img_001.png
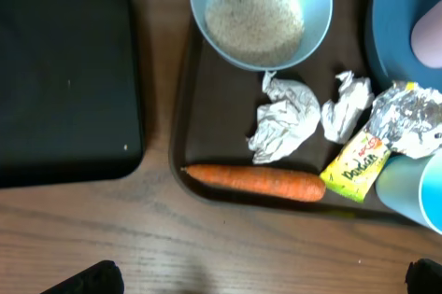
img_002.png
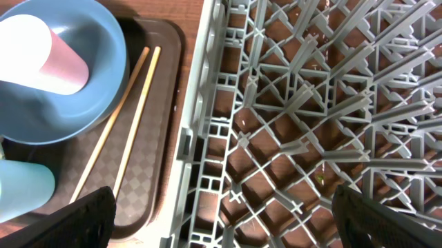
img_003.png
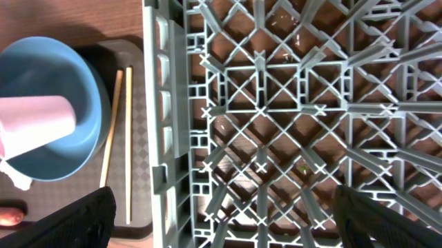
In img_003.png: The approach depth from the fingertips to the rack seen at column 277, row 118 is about 195 mm.
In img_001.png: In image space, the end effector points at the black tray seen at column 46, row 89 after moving up.
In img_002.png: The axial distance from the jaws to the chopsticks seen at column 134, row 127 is 202 mm.
